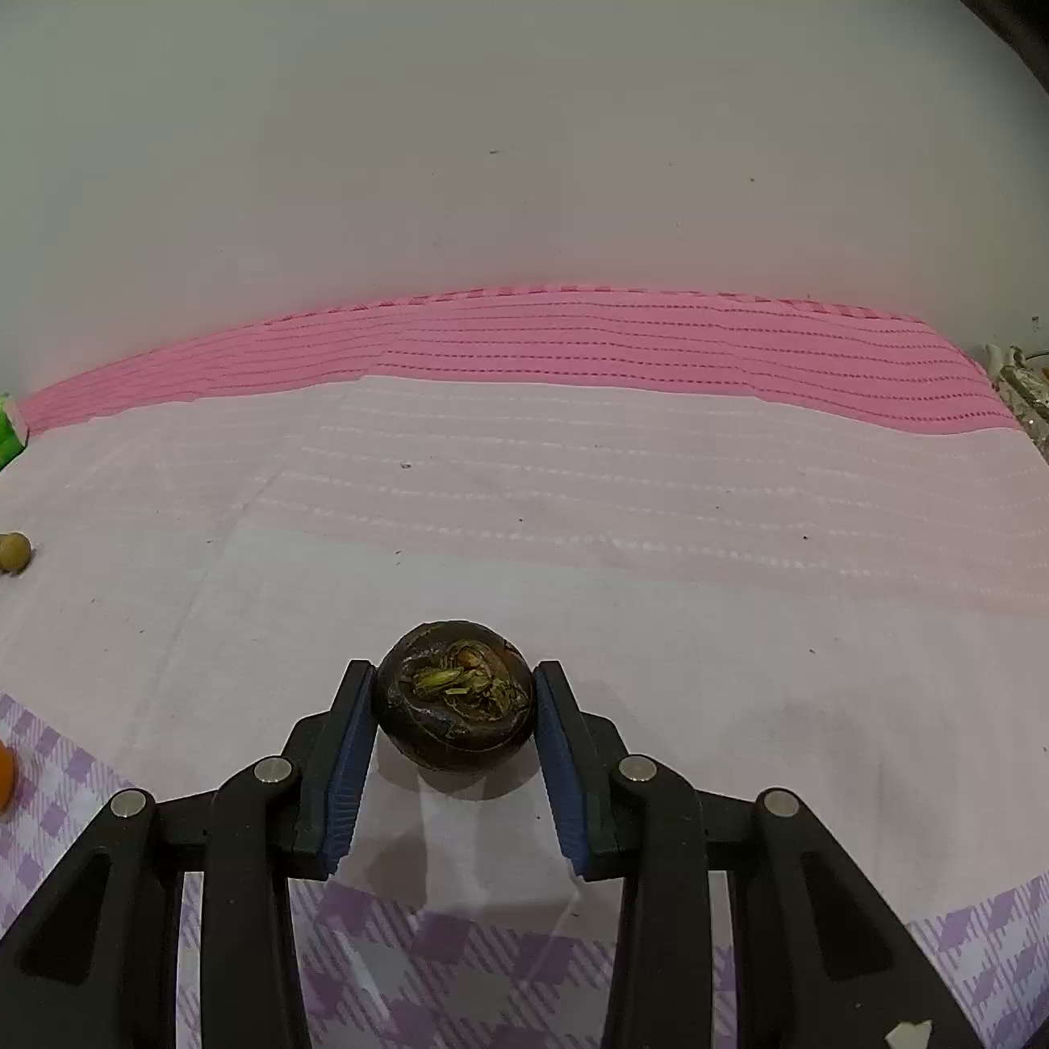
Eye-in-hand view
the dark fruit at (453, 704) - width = 4 centimetres
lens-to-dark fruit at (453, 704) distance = 10 centimetres
